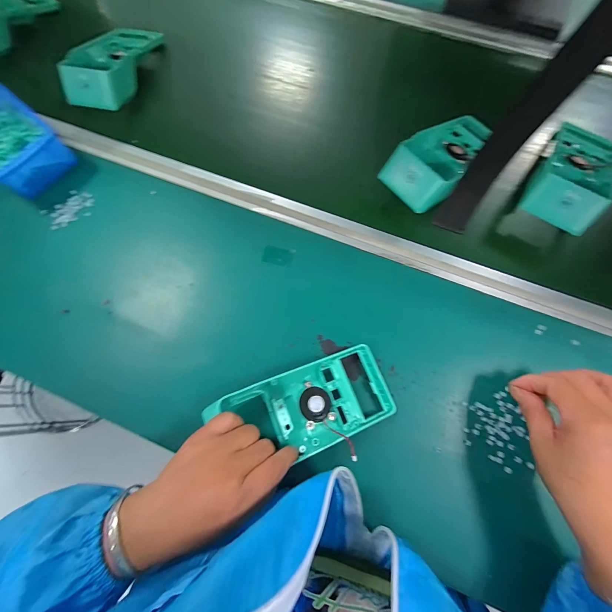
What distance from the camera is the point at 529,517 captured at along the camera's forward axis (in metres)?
0.292

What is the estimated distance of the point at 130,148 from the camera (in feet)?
1.413

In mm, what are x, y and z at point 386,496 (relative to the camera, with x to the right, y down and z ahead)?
(83, 197, 304)

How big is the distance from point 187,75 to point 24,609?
3.714 feet

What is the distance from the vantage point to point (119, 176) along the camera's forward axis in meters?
0.405

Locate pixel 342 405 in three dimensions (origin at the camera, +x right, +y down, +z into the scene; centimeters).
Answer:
(3.8, 10.3, 30.5)

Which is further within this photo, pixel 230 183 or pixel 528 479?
pixel 230 183

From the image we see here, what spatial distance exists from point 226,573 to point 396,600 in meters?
0.106

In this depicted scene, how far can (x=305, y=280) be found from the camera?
1.606 feet

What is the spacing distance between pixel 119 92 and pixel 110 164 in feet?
0.404

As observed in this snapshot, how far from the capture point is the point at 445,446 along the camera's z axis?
0.309 meters

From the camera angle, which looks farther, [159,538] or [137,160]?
[137,160]

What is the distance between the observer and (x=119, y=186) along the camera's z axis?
403mm

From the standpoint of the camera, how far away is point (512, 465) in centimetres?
30.4

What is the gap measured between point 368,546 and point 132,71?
26.73 inches

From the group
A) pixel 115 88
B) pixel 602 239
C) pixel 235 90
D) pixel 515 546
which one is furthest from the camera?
pixel 235 90

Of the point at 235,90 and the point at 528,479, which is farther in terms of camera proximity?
the point at 235,90

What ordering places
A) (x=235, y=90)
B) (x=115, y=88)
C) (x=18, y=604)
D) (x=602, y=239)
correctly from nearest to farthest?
(x=18, y=604) < (x=602, y=239) < (x=115, y=88) < (x=235, y=90)

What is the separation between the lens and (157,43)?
0.487 m

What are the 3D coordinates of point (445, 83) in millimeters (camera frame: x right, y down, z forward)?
(269, -428, 567)

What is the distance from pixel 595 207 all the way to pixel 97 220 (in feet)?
2.071

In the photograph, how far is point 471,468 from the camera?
0.991 feet

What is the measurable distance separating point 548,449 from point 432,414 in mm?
98
